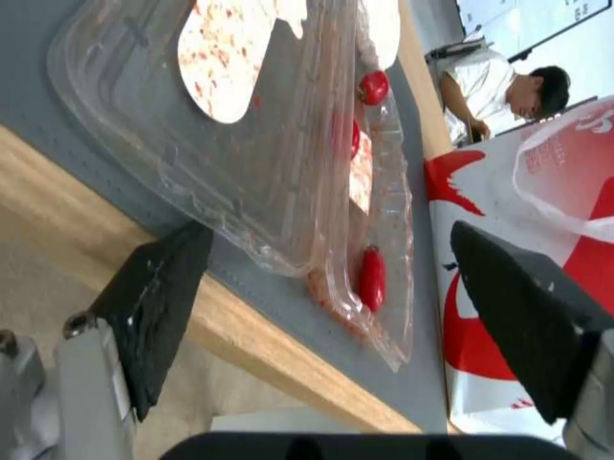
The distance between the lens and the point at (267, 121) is 17.5 centimetres.
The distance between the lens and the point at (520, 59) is 273.1 centimetres.
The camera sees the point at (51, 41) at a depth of 9.5 centimetres.
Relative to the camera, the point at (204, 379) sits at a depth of 88.0 centimetres.
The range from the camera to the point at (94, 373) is 6.3 centimetres.
